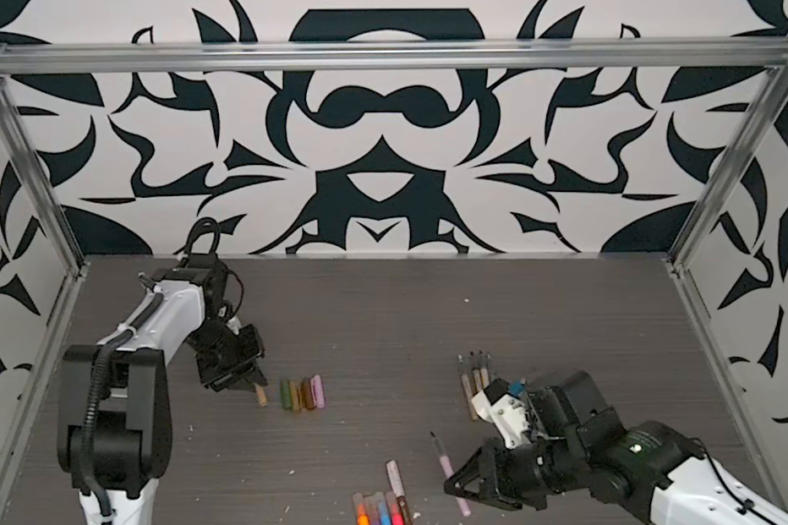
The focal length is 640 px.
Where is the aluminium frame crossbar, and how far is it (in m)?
(270, 55), 0.972 m
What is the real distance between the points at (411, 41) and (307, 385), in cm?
55.0
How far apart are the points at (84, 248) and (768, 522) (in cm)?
118.9
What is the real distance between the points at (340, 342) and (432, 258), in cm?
29.1
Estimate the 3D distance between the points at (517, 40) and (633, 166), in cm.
33.6
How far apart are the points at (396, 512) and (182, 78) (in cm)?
73.1
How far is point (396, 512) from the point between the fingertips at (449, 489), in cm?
15.2
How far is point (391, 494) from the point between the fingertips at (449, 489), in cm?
16.4
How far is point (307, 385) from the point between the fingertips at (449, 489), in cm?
34.3
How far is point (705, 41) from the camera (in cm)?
96.3
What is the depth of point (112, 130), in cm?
106.3
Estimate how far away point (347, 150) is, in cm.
109.7
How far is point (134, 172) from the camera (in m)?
1.129
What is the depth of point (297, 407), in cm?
101.1
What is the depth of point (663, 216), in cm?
121.0
